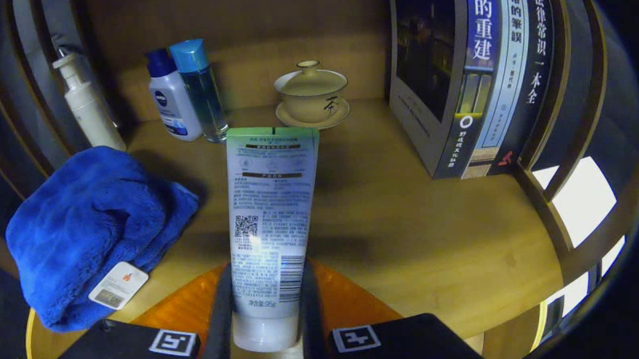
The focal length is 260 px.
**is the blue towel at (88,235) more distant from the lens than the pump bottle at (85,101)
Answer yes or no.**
No.

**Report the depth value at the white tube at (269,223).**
Around 0.113m.

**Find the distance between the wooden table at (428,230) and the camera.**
Around 0.205m.

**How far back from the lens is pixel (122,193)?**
Around 0.138m.

